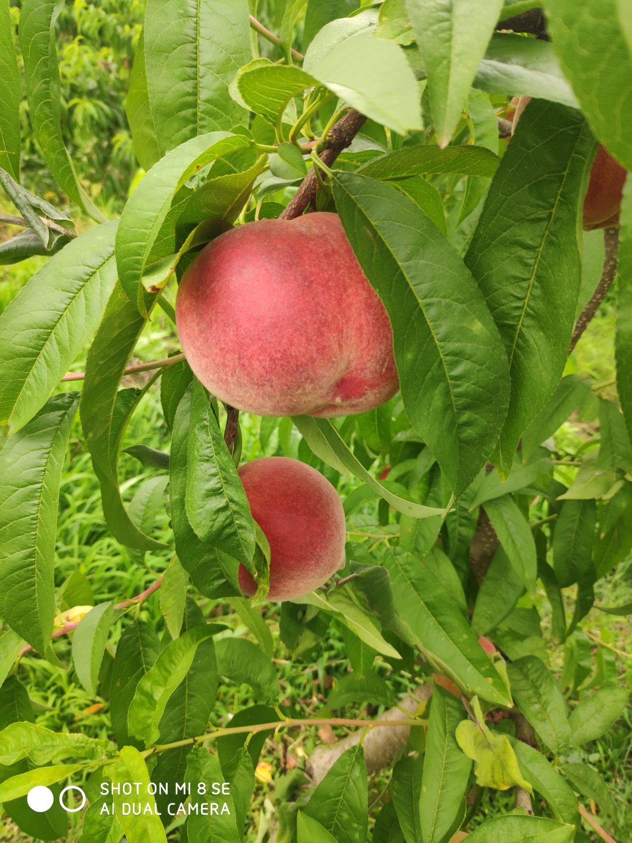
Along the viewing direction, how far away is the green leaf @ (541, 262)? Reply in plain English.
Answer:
It's 9.9 inches away.
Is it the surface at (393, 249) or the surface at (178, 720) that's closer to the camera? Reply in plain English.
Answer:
Pretty sure it's the surface at (393, 249).
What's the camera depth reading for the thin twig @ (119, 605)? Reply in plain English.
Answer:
Somewhere near 18.2 inches.
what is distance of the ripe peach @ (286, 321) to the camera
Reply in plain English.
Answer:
Its depth is about 10.1 inches.
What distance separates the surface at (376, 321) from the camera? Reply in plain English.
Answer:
Maybe 10.4 inches.
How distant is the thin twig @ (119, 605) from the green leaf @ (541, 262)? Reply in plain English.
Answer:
Close to 12.4 inches.
